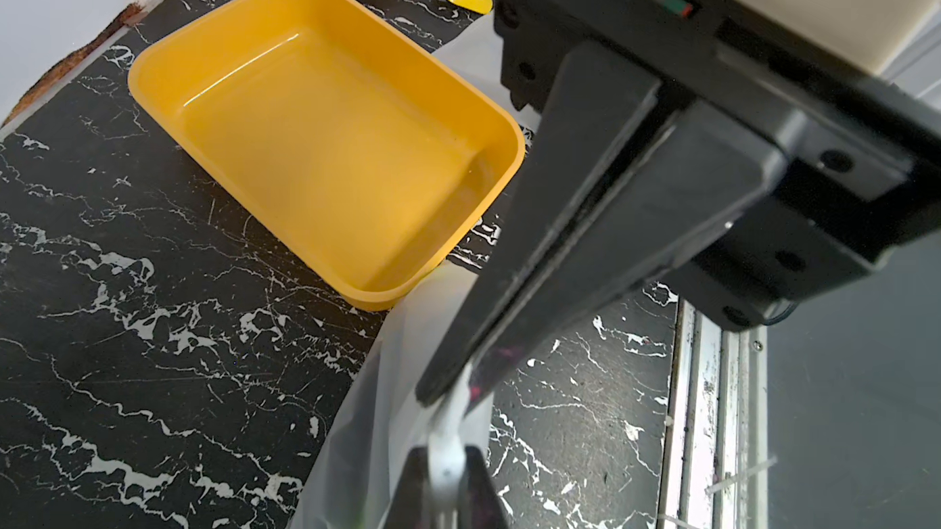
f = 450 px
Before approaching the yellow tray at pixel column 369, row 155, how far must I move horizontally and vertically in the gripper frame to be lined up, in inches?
left: 3.4, then down: 3.3
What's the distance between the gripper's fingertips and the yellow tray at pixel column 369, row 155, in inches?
16.9
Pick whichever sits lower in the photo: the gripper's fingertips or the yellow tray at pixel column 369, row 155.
the gripper's fingertips
